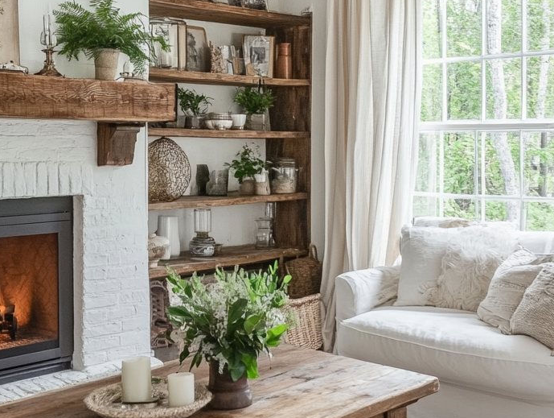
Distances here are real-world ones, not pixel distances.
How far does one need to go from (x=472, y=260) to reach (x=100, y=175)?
1766 millimetres

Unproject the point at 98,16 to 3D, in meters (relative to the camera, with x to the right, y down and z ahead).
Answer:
(-0.81, -0.88, 3.67)

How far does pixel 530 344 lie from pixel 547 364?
0.41 feet

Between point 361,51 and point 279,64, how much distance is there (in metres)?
0.58

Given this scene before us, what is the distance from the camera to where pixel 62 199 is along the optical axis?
12.5 feet

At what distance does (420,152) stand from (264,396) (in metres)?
2.70

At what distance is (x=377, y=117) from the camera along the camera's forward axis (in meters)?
4.65

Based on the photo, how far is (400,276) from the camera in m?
3.92

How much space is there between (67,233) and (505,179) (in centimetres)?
232

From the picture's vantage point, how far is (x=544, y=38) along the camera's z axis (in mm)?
4277

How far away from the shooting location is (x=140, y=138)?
4051 mm

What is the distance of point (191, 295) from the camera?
2.29 metres

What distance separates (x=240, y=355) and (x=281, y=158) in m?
2.94

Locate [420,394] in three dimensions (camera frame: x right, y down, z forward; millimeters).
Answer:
(433, 558, 2547)

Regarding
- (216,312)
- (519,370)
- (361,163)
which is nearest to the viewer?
(216,312)

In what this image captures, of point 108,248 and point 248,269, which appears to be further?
point 248,269

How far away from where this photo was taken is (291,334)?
4.52 meters

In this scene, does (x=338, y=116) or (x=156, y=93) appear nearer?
(x=156, y=93)

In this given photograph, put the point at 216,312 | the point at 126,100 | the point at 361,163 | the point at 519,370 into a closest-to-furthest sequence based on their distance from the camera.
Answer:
1. the point at 216,312
2. the point at 519,370
3. the point at 126,100
4. the point at 361,163

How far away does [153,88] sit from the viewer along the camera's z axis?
3.83m

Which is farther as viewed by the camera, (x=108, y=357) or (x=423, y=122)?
(x=423, y=122)

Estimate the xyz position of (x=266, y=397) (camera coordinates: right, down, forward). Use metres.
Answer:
(-0.03, 0.54, 2.40)

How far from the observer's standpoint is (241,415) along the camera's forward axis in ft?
7.35
